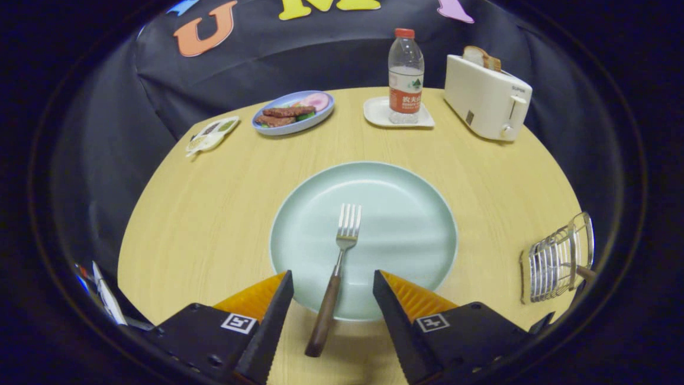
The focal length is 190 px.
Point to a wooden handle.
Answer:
(586, 273)

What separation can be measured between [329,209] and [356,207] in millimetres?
33

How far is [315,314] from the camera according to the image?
0.514ft

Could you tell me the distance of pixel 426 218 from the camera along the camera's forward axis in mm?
207

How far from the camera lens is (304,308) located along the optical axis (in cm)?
16.2

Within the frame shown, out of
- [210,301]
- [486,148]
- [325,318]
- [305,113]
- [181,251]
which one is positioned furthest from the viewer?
[305,113]

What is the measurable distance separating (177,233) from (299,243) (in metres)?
0.25

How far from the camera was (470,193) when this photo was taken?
0.756 feet

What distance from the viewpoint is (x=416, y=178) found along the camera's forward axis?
0.737ft

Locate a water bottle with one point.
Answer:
(406,76)

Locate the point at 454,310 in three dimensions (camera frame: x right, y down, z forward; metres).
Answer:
(0.059, 0.069, 0.066)

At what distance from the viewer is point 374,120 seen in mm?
360

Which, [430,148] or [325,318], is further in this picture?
[430,148]

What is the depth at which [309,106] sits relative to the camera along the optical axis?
40.4 cm

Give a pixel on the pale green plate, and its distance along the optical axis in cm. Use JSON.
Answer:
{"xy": [401, 212], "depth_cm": 22.0}

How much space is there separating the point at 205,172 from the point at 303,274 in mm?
327

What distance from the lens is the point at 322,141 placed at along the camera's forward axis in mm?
344

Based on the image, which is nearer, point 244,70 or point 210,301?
point 210,301

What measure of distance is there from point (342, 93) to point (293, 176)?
0.38 m

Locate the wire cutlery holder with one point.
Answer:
(555, 259)

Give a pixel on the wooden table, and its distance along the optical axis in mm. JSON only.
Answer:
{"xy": [218, 212], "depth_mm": 256}

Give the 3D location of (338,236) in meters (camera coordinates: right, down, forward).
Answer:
(-0.004, 0.057, 0.209)

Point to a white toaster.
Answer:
(487,97)
